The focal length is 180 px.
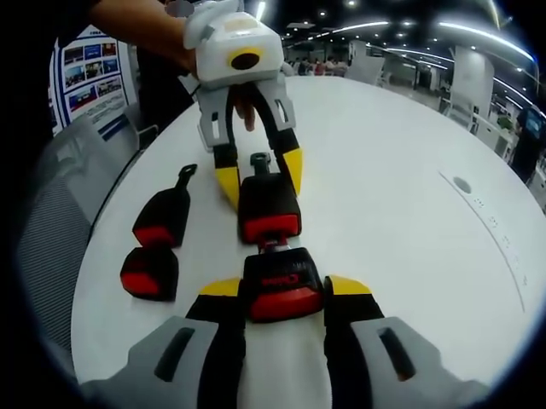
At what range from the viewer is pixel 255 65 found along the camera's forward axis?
0.373 feet

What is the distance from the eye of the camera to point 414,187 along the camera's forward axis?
189mm

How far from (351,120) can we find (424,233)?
315 millimetres

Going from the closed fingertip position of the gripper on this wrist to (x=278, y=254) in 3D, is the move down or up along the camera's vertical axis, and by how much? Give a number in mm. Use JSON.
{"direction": "up", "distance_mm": 24}

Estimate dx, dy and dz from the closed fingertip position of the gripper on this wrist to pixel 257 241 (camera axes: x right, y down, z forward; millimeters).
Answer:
(-23, -26, 24)

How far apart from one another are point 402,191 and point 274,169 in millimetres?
167

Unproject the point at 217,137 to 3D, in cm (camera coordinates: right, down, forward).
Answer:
(-5.8, -5.9, 15.7)

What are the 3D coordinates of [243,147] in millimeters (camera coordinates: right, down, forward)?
(-60, -88, 291)

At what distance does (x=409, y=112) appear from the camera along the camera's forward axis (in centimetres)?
46.9

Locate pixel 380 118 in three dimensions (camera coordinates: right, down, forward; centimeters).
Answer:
(26.6, -21.2, 38.4)

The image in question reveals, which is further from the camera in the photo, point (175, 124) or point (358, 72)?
point (358, 72)

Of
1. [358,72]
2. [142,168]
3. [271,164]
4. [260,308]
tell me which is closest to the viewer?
[260,308]

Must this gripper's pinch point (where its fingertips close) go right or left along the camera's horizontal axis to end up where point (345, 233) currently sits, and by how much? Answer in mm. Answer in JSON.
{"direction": "right", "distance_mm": 56}

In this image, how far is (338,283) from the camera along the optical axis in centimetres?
9.4

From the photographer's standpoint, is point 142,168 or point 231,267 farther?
point 142,168

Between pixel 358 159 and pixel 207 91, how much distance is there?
0.214m

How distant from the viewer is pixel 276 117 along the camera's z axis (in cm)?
16.6

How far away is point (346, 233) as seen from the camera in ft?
0.502

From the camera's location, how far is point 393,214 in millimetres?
162

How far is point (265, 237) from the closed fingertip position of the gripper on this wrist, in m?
0.040

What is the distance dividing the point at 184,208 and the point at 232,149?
84 mm

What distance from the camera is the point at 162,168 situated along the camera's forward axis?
0.918 ft

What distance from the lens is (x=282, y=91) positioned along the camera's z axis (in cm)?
16.3

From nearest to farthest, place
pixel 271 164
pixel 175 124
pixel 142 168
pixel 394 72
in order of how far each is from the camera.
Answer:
pixel 271 164
pixel 142 168
pixel 175 124
pixel 394 72

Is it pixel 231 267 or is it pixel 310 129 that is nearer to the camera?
pixel 231 267

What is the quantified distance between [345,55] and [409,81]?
2.182 meters

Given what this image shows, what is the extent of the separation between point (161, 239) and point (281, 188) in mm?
124
